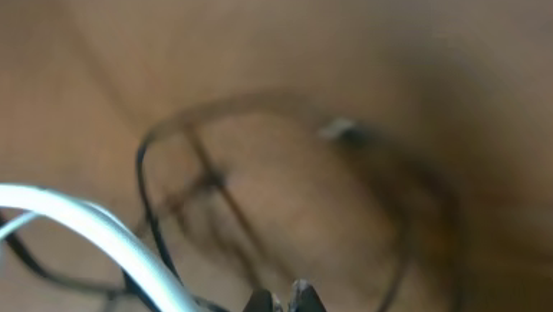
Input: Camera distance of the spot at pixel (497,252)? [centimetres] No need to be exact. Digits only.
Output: 31
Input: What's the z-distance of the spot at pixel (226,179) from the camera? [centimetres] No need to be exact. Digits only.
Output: 31
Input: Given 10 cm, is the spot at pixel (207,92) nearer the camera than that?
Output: No.
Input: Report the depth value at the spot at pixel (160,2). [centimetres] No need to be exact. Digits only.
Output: 35
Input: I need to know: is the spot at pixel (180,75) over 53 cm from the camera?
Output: No.
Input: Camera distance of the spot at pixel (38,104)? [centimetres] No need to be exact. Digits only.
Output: 32
